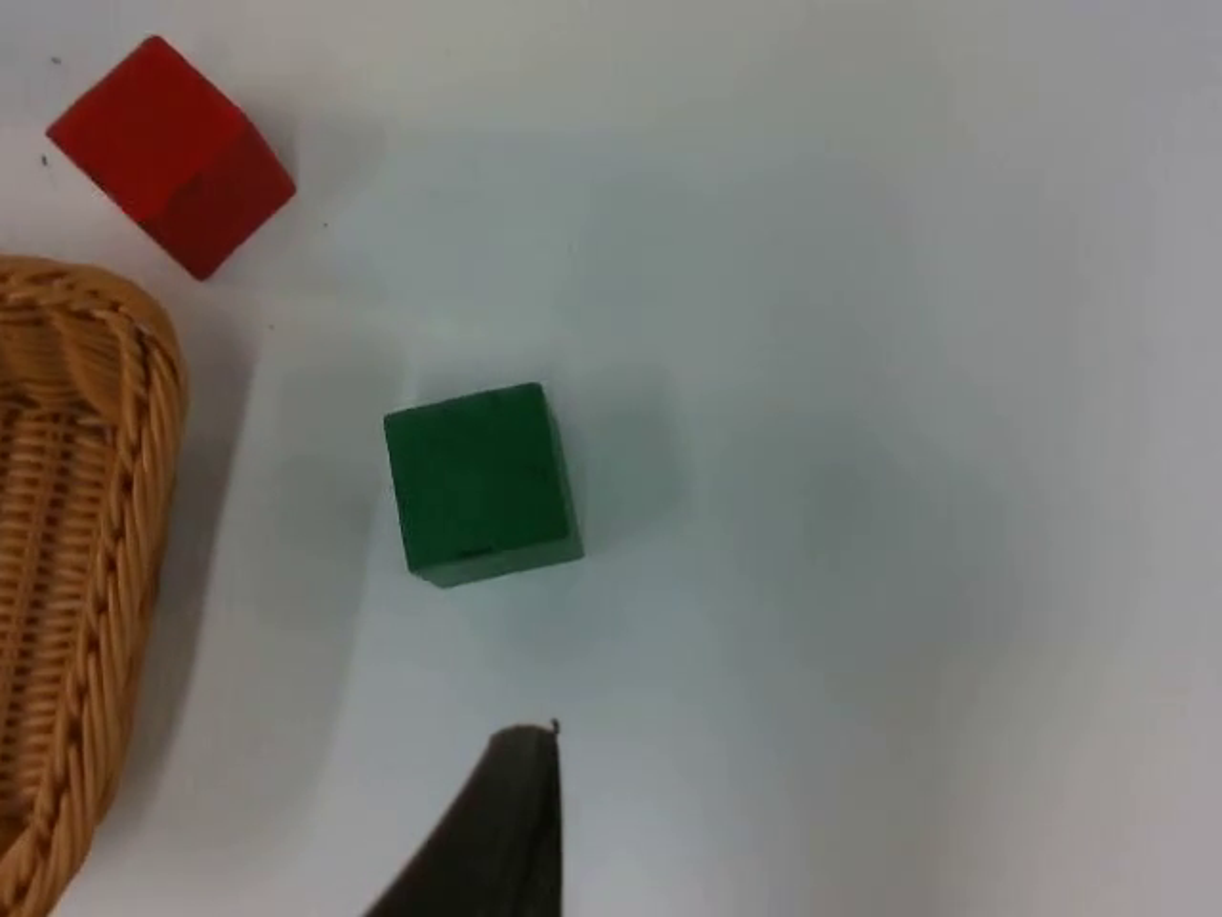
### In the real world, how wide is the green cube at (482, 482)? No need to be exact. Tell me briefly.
Best guess: 51 millimetres.

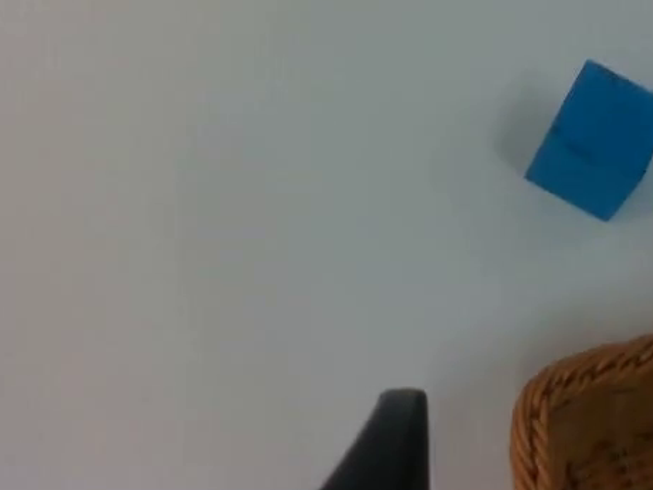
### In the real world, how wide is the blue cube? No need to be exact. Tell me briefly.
Best guess: 49 millimetres.

